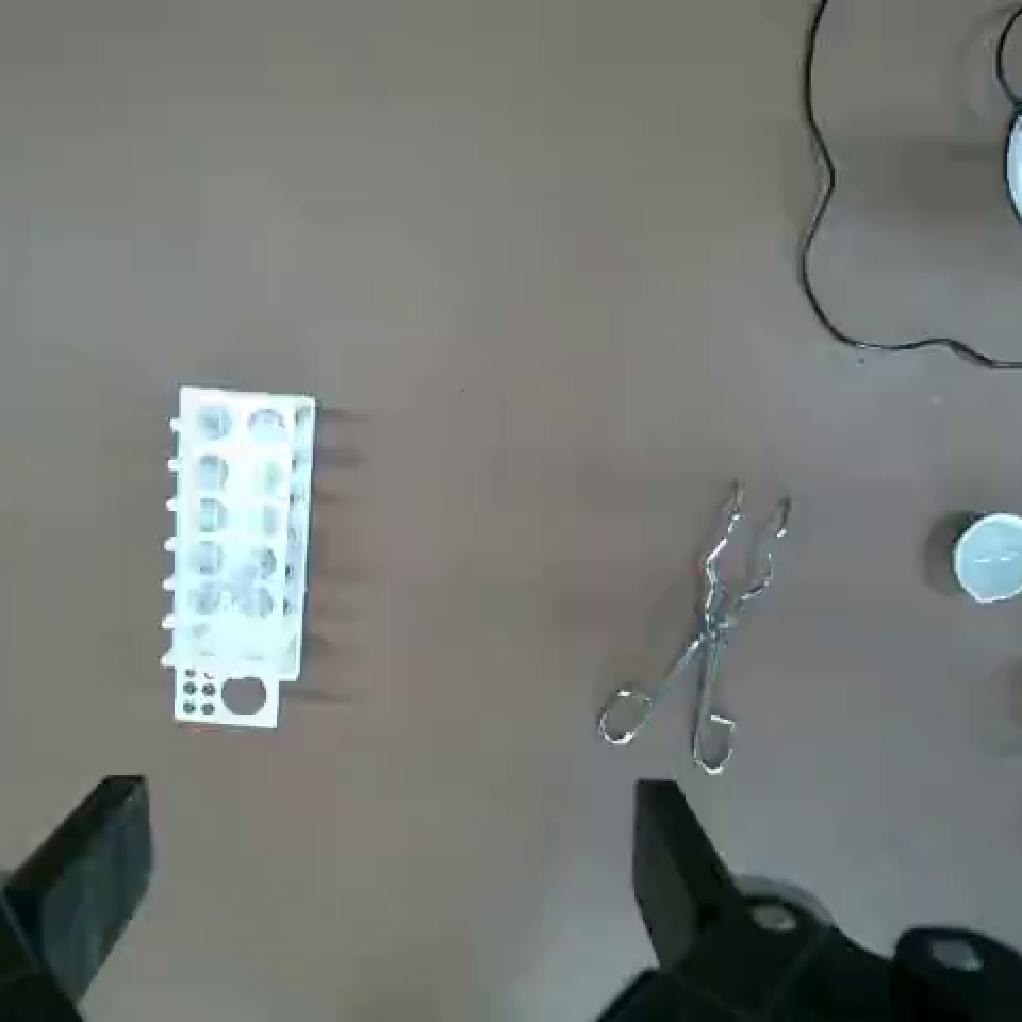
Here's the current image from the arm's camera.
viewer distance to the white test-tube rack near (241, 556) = 54 cm
